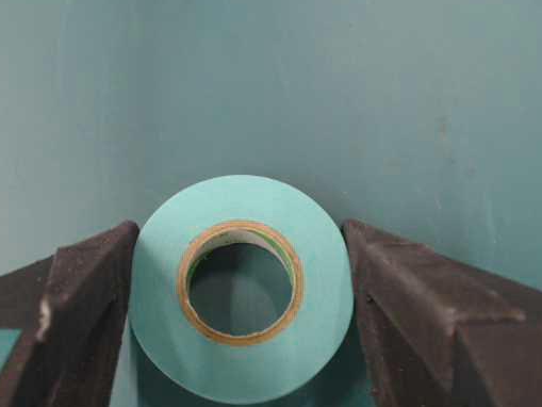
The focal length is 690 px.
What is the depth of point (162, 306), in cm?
15.6
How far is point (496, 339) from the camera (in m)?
0.085
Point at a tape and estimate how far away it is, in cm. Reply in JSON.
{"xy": [262, 365], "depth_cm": 15.1}
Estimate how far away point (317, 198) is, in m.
0.177
